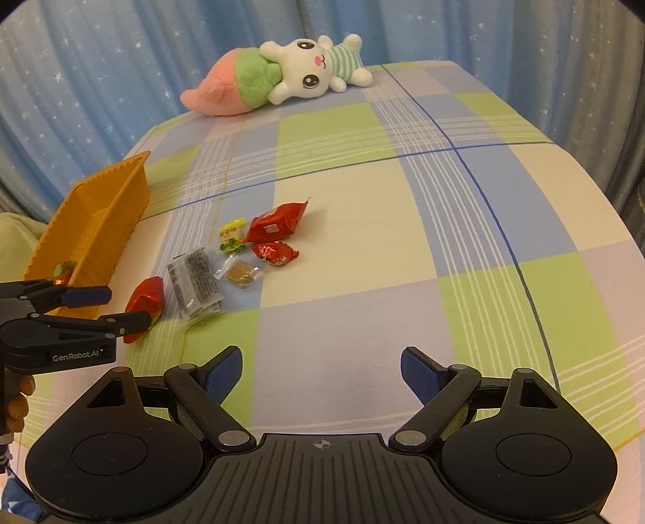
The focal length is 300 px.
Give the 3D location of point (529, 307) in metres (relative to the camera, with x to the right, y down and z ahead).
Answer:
(0.160, 0.022, 0.191)

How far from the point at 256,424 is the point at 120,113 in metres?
0.945

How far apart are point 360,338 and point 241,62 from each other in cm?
49.5

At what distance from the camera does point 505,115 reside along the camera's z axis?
0.340m

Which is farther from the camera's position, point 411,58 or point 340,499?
point 411,58

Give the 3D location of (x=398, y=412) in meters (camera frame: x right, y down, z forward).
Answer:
(0.050, 0.086, 0.177)

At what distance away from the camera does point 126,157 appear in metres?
0.576

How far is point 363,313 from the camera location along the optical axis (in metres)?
0.224

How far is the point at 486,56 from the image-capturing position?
569 mm

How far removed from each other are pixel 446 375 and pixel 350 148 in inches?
12.95

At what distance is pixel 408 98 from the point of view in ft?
1.355

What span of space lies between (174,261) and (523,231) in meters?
0.337

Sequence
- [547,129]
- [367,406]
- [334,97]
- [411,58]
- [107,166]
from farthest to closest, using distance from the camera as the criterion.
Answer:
[107,166], [547,129], [411,58], [334,97], [367,406]

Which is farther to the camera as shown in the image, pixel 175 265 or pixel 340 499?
pixel 175 265

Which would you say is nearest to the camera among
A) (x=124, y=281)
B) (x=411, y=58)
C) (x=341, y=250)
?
(x=341, y=250)

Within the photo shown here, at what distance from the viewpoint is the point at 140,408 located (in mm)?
60

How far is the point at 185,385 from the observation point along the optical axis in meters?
0.078

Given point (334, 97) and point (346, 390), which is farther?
point (334, 97)

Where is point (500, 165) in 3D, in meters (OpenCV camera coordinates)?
(0.205, -0.130, 0.283)

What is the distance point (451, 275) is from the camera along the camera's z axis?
0.737 ft

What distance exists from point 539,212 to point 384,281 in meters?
0.179

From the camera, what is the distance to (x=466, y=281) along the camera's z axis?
0.219 meters

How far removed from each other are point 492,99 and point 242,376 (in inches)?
20.77
